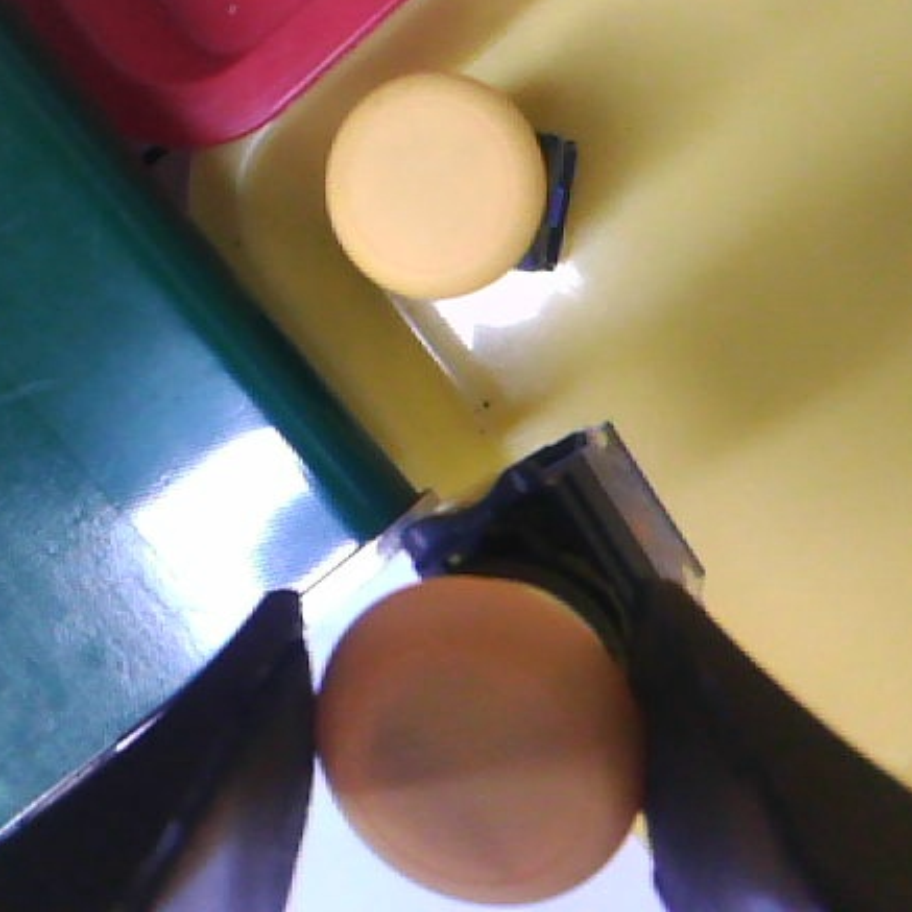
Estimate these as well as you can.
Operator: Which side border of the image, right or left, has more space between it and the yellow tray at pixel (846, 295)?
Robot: left
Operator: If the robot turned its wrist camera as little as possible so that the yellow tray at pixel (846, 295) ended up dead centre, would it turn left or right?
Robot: right
